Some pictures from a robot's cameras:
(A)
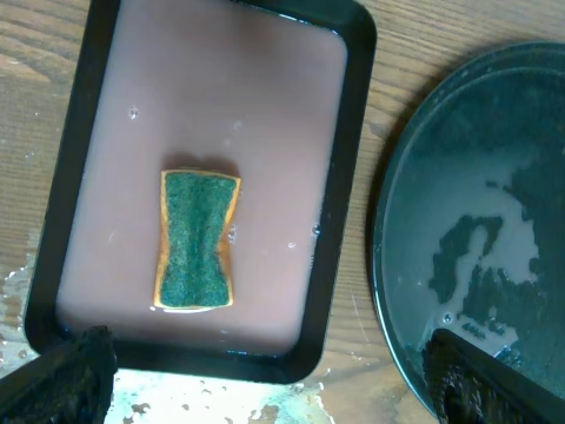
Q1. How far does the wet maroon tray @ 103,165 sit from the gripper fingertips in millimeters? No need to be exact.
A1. About 212 millimeters

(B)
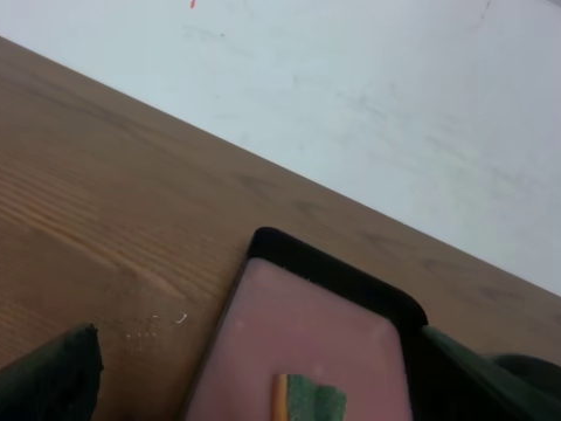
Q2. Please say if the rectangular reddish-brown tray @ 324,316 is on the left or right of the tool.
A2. Right

